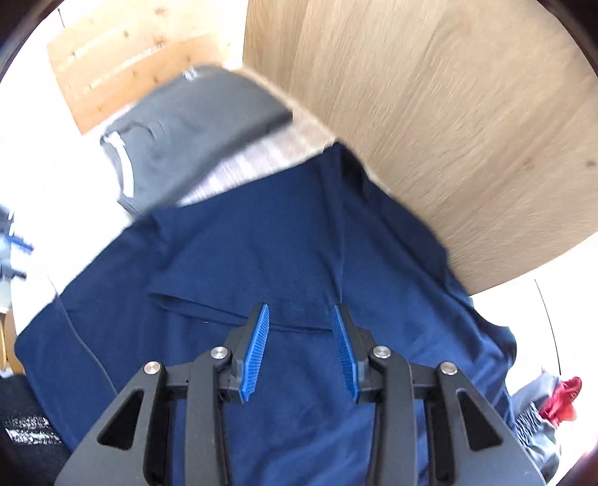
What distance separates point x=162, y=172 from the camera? Its depth is about 201 millimeters.
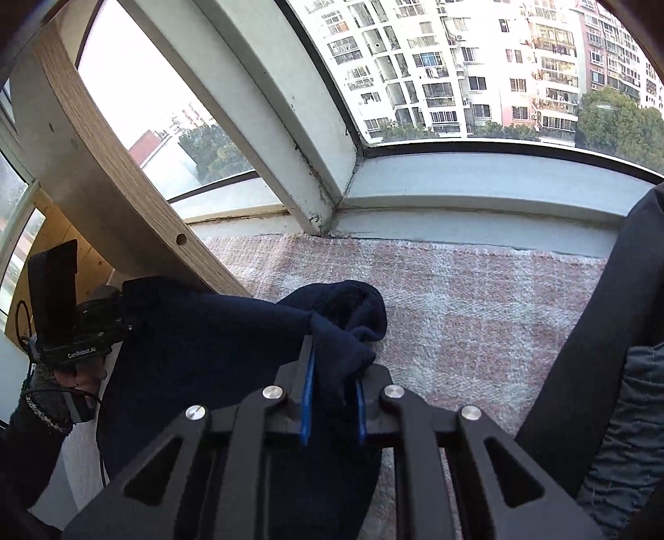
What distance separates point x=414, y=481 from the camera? Its depth is about 44 millimeters.
